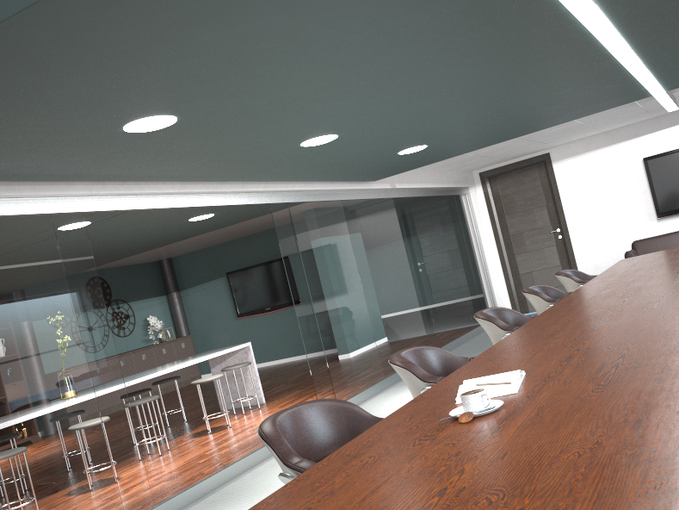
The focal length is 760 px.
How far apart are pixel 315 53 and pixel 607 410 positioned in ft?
6.38

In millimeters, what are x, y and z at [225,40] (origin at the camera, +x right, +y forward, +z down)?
(-394, 2690, -743)

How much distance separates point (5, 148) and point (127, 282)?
982cm

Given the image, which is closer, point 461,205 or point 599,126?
point 599,126

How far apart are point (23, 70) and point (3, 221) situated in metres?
1.77

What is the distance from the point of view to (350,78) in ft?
11.8

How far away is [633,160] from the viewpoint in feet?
32.8

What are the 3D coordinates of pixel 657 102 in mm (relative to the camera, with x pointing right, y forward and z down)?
(3534, 8442, -1684)

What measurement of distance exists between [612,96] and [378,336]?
306cm

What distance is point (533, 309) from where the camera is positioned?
1082cm

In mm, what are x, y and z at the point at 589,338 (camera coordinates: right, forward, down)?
(914, 2765, 304)

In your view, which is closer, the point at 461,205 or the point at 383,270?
the point at 383,270

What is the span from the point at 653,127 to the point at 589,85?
5098mm

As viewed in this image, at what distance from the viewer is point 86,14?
7.23 ft

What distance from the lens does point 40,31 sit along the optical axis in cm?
224

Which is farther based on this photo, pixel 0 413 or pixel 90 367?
pixel 90 367

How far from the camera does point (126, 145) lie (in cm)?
383

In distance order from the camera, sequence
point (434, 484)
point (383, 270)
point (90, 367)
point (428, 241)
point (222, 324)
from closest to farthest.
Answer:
point (434, 484) → point (90, 367) → point (383, 270) → point (428, 241) → point (222, 324)

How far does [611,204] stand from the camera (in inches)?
400

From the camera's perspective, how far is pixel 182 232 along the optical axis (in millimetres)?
8263

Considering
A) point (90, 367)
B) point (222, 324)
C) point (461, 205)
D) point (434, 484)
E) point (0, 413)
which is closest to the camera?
point (434, 484)

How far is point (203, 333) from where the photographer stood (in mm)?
13553

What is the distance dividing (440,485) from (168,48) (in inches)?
71.7
